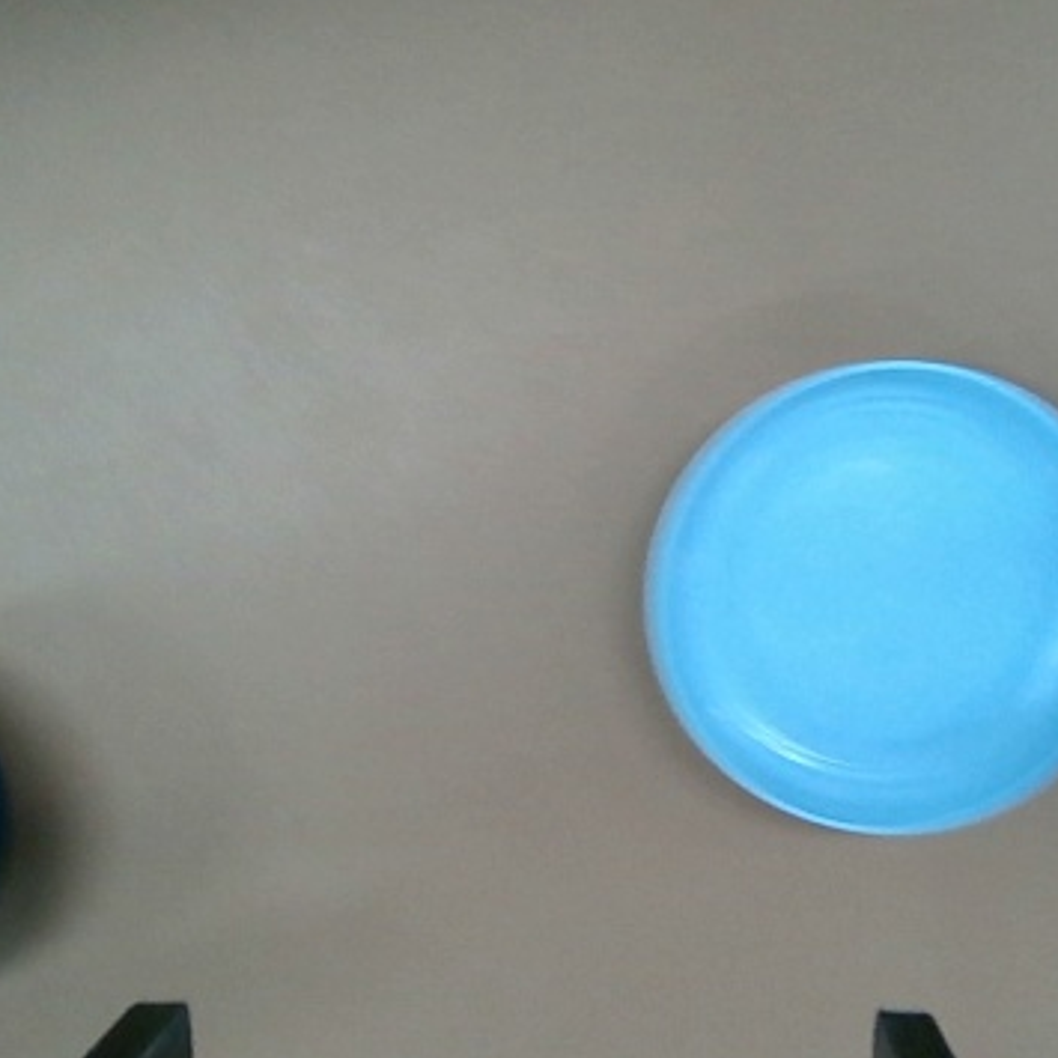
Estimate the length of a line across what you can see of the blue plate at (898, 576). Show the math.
True size ≈ 20.0 cm
Opposite edges: (897, 362), (897, 832)
Size in pixels = 832 − 362 = 470 px
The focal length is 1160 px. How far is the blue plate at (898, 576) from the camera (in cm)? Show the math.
Distance = focal length × true size ÷ size in pixels = 1160 × 20.0 ÷ 470 = 49.4 cm
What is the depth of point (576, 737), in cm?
52.9
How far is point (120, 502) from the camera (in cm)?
53.5
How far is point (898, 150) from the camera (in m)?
0.47
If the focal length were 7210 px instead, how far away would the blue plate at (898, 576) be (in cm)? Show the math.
Distance = focal length × true size ÷ size in pixels = 7210 × 20.0 ÷ 470 = 306.8 cm
